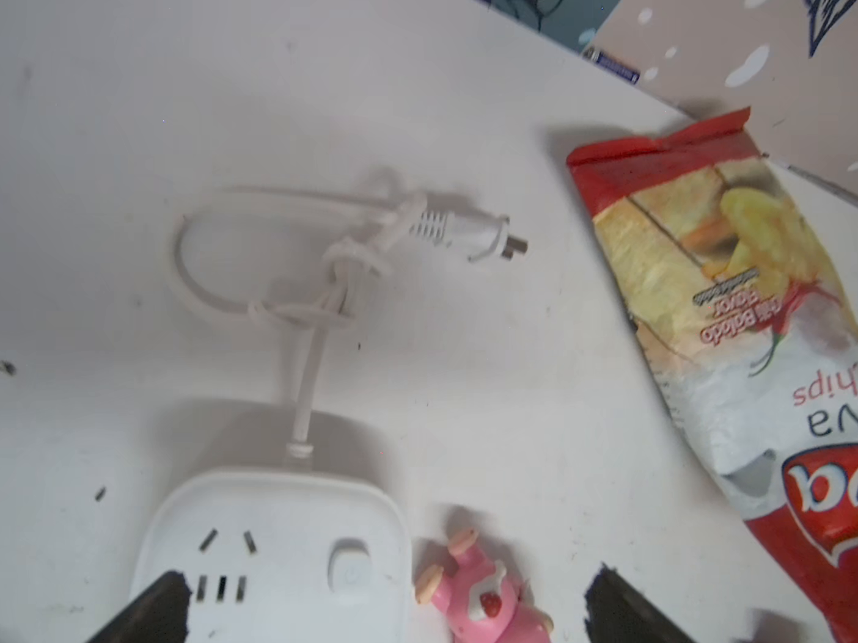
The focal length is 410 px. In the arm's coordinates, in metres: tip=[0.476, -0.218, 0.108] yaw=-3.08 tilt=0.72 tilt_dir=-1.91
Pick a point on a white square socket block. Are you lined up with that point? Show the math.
White square socket block: pixel (271, 588)
Spot straight below the gripper: (321, 530)
Gap right in the picture ≈ -0.018 m
Gap up in the picture ≈ -0.018 m
Picture right, in the arm's axes = (cos(yaw), sin(yaw)) = (cos(-3.08), sin(-3.08)) = (-0.998, -0.062)
Picture up, in the arm's axes = (-sin(yaw), cos(yaw)) = (0.062, -0.998)
Move = gap right * picture right + gap up * picture up = -0.018 * (-0.998, -0.062) + (-0.018) * (0.062, -0.998) = (0.017, 0.019) m
Target = tip + move = (0.476, -0.218) + (0.017, 0.019) = (0.493, -0.199) m
Length of the move = sqrt(0.017^2 + 0.019^2) = 0.025 m
Lined up (within 0.02 m)? 0.025 >= 0.02, so no
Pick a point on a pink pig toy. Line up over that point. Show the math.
Pink pig toy: pixel (487, 620)
Spot straight below the gripper: (321, 530)
Gap right in the picture ≈ 0.069 m
Gap up in the picture ≈ -0.037 m
Picture right, in the arm's axes = (cos(yaw), sin(yaw)) = (cos(-3.08), sin(-3.08)) = (-0.998, -0.062)
Picture up, in the arm's axes = (-sin(yaw), cos(yaw)) = (0.062, -0.998)
Move = gap right * picture right + gap up * picture up = 0.069 * (-0.998, -0.062) + (-0.037) * (0.062, -0.998) = (-0.071, 0.033) m
Target = tip + move = (0.476, -0.218) + (-0.071, 0.033) = (0.405, -0.185) m
Length of the move = sqrt((-0.071)^2 + 0.033^2) = 0.078 m
Lined up already (within 0.02 m)? 0.078 >= 0.02, so no
